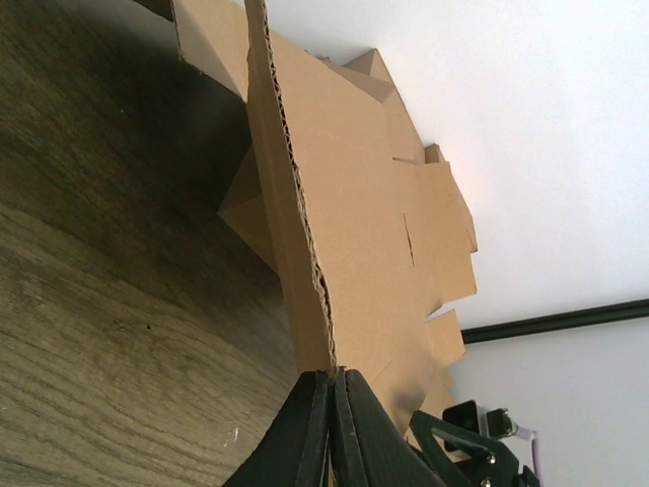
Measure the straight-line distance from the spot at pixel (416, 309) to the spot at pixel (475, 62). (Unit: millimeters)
about 380 millimetres
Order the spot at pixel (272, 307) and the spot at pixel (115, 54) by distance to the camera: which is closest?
the spot at pixel (115, 54)
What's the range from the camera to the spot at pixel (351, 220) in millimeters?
about 310 millimetres
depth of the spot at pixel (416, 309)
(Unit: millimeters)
about 398 millimetres
